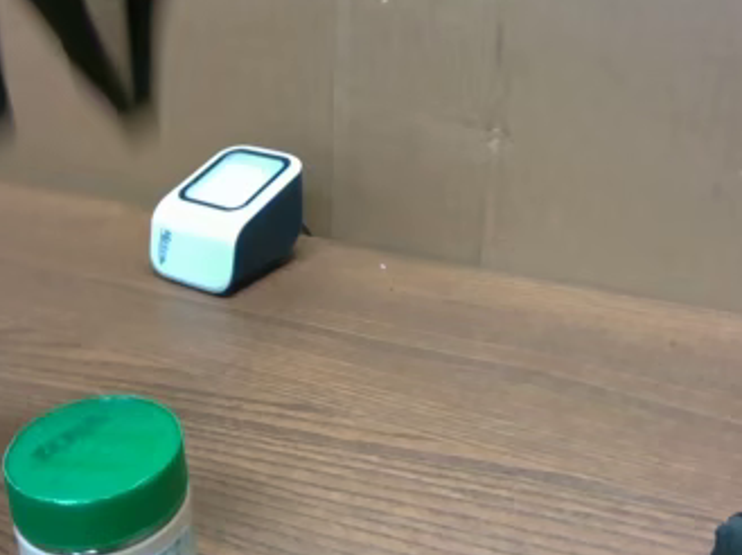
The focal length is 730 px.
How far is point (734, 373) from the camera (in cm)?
49.3
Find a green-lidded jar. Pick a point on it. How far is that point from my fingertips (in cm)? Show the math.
Where the fingertips would meet: at (361, 547), depth ≈ 9.5 cm
Green-lidded jar: at (95, 472), depth ≈ 26.4 cm
Ahead = object depth − fingertip depth = 26.4 − 9.5 = 16.9 cm
Right of the fingertips ≈ -9.7 cm
Down from the fingertips ≈ 3.5 cm
Total distance = √(ahead² + right² + down²) = √(16.9² + (-9.7)² + 3.5²) = 19.8 cm
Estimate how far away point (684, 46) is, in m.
0.525
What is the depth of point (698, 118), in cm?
53.8
